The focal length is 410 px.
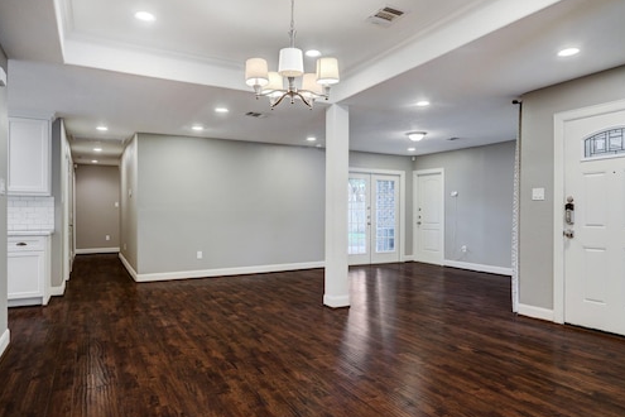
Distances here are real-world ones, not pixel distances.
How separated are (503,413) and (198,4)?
11.3 feet

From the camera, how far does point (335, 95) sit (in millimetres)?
4885

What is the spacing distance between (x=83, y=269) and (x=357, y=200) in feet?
19.0

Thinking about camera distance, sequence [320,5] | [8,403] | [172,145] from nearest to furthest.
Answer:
[8,403], [320,5], [172,145]

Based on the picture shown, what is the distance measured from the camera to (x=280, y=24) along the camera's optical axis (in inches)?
136

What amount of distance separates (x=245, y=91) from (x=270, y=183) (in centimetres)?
346

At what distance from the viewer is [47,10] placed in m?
2.75

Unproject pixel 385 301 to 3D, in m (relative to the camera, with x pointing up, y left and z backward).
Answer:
(-1.21, -0.95, -5.26)

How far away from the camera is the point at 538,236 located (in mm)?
4350

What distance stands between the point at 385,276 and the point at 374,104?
346 cm

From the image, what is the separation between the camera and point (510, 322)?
4232 mm

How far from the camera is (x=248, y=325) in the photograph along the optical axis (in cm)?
420

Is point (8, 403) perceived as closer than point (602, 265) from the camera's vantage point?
Yes

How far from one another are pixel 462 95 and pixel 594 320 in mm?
2656

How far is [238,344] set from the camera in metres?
3.60

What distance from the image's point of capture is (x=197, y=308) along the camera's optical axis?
492 centimetres

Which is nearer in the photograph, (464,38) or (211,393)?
(211,393)

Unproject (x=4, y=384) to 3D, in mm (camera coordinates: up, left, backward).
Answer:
(-1198, 2091, -2772)

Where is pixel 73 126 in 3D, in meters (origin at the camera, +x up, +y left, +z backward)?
(1.26, 3.71, -6.43)

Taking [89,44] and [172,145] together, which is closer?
[89,44]

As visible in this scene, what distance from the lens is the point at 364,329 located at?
402 cm

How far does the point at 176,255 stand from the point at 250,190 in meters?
1.77

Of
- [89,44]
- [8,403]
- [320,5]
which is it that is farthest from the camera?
[89,44]
